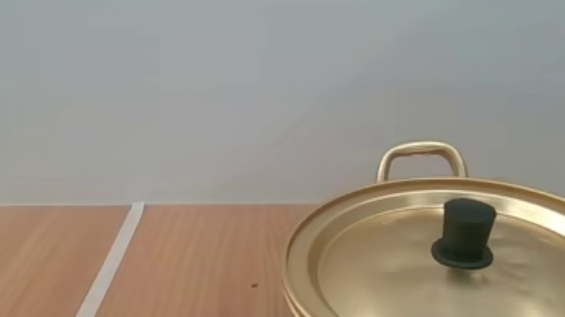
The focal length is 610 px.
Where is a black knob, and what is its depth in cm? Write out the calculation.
Pixel: (463, 231)
Endpoints: (460, 266), (467, 198)
Apparent span = √((467 − 460)² + (266 − 198)²) = 68 px
True span ≈ 3.1 cm
Distance = focal length × true span / apparent span = 610 × 3.1 / 68 = 27.8 cm
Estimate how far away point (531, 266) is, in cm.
27.0
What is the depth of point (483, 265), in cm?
26.6
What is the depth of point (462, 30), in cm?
41.5
